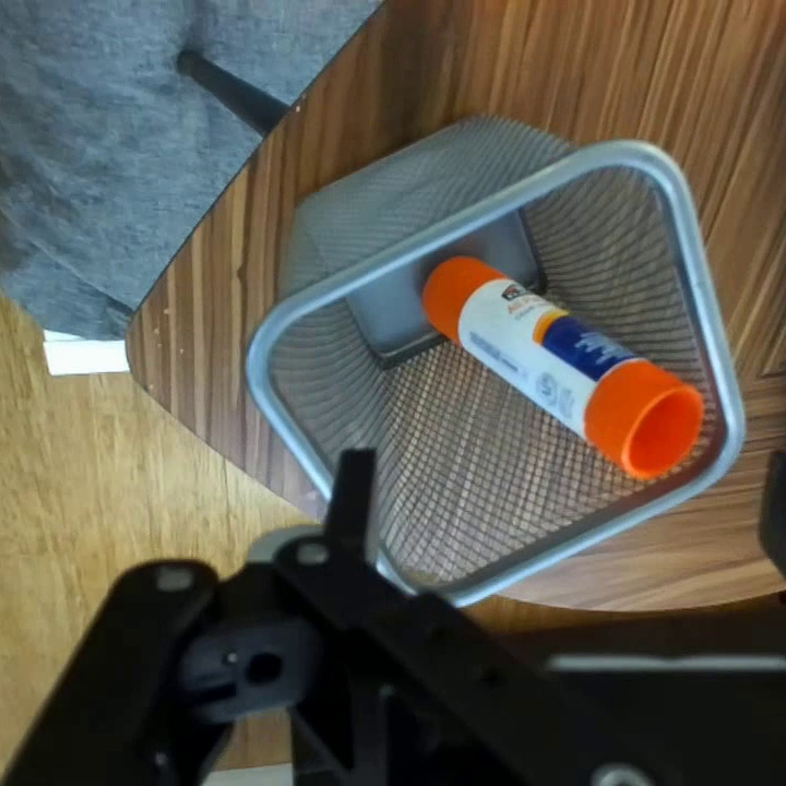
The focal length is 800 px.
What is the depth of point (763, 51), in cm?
27.0
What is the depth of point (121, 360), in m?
0.942
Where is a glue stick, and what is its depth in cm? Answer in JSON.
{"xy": [530, 344], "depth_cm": 22.9}
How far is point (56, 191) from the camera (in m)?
0.776
